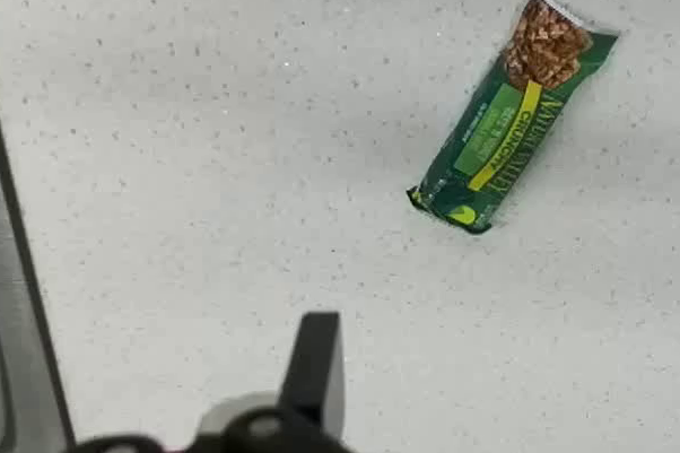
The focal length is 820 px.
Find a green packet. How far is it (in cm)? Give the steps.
Position in the image: (559, 48)
Edges: (447, 221), (575, 17)
Apparent span = sqrt((575 - 447)^2 + (221 - 17)^2) = 241 px
Physical span ≈ 12.4 cm
Distance = focal length * physical span / apparent span = 820 * 12.4 / 241 = 42.2 cm
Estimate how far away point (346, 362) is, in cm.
53.6
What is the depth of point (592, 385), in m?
0.56
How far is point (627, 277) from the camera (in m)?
0.51
